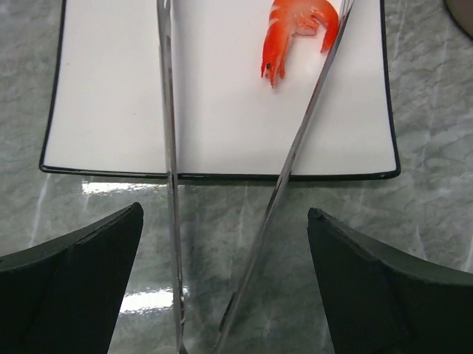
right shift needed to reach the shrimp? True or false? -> true
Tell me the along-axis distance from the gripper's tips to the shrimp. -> 12.3 cm
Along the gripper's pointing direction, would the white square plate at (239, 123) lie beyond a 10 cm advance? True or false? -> false
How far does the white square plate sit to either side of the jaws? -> right 0.7 cm
